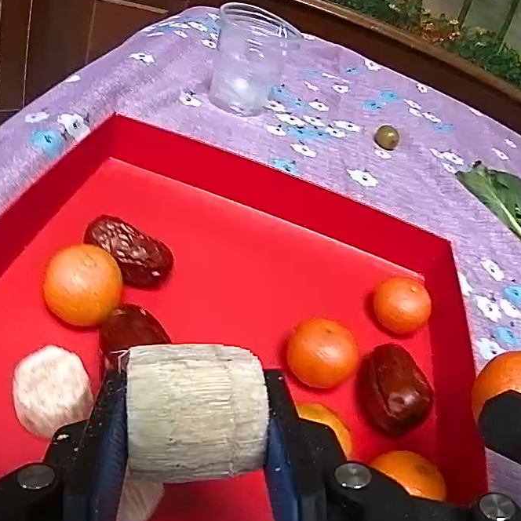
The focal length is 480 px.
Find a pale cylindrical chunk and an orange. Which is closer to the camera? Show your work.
Pale cylindrical chunk: pixel (198, 409), depth ≈ 9.7 cm
Orange: pixel (85, 278), depth ≈ 19.3 cm
Compare the depths: 9.7 < 19.3
Closer: pale cylindrical chunk
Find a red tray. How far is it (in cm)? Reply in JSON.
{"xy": [272, 250], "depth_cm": 28.0}
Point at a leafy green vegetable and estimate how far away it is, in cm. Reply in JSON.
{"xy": [499, 191], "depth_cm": 41.1}
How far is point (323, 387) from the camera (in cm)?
20.3
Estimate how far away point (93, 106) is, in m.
0.341
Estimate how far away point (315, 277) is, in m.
0.270
